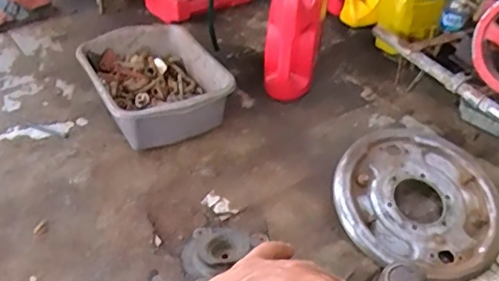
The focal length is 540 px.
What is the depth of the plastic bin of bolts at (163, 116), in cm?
117.8
